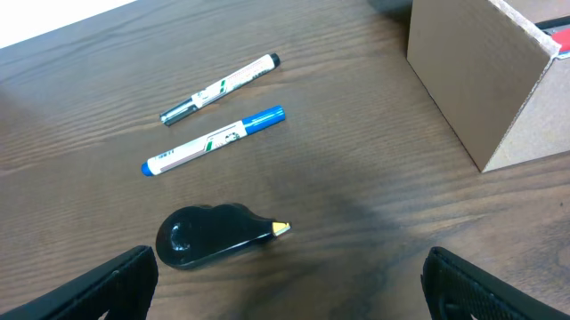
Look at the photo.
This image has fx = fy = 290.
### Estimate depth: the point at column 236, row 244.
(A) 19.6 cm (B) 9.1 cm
(A)

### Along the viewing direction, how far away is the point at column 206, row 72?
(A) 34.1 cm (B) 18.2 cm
(A)

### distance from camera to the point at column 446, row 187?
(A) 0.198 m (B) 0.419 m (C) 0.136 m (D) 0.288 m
(A)

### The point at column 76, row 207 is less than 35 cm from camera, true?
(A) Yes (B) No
(A)

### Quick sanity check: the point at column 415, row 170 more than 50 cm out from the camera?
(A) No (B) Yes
(A)

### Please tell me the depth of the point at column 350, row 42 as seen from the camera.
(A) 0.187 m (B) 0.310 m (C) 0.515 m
(B)

